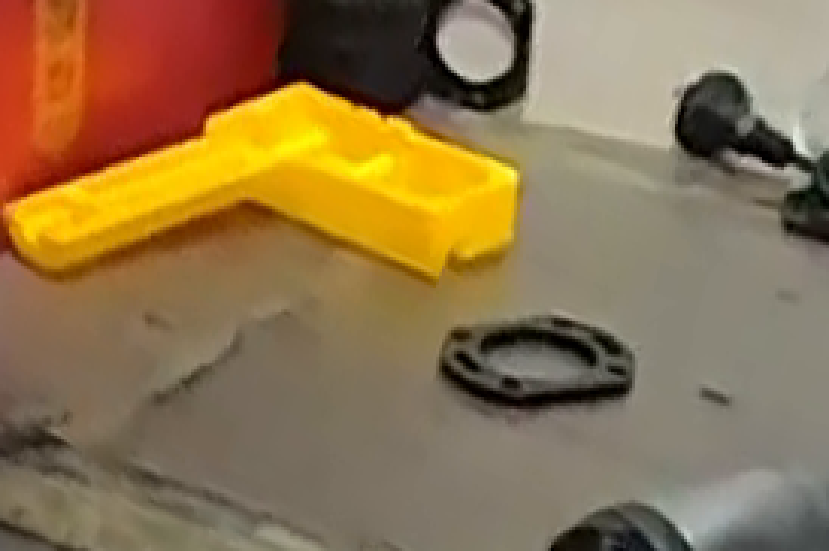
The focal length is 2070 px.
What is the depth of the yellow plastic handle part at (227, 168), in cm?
72.5
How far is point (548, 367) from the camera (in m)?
0.626
